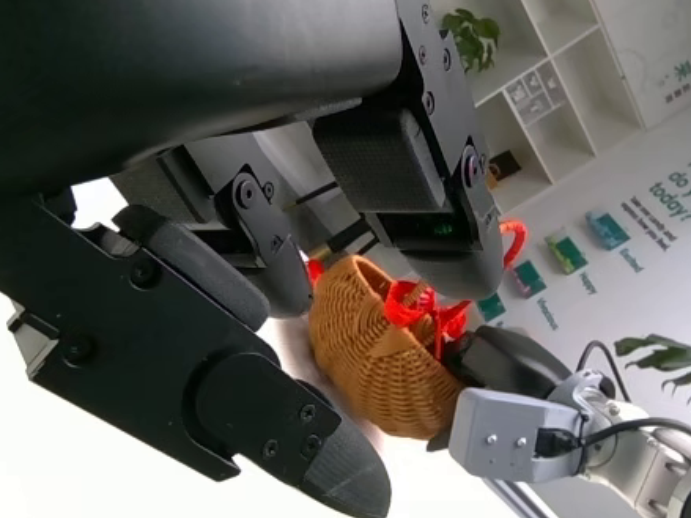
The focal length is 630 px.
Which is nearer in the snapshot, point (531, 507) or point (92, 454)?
point (92, 454)

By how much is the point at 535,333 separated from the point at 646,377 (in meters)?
0.672

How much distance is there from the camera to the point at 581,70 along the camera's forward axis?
12.354ft

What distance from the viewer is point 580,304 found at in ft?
10.795

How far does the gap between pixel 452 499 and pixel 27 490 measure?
1.848 feet

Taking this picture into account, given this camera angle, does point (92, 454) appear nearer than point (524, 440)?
Yes

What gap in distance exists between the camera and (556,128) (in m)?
4.029

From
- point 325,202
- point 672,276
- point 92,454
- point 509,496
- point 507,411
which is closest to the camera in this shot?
point 92,454

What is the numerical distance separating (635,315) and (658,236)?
0.504 metres

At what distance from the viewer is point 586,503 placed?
2.636 meters

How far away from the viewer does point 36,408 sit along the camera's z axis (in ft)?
0.999

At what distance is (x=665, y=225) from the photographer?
3257 mm

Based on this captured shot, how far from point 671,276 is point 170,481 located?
3211 millimetres

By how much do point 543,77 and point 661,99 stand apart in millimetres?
738

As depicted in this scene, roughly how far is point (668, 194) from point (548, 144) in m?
0.953

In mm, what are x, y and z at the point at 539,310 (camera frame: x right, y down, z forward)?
(1087, 292, 3436)

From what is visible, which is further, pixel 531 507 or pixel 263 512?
pixel 531 507

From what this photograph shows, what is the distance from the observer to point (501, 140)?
4174mm

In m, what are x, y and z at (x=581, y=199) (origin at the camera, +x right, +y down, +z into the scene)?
(1.458, -0.369, 3.746)

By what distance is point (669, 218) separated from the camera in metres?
3.264

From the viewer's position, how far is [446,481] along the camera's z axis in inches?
29.66

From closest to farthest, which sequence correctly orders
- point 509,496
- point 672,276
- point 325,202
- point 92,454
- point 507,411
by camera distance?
point 92,454 → point 507,411 → point 509,496 → point 672,276 → point 325,202

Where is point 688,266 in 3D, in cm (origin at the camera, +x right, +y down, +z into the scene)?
(173.5, 4.1, 302.3)
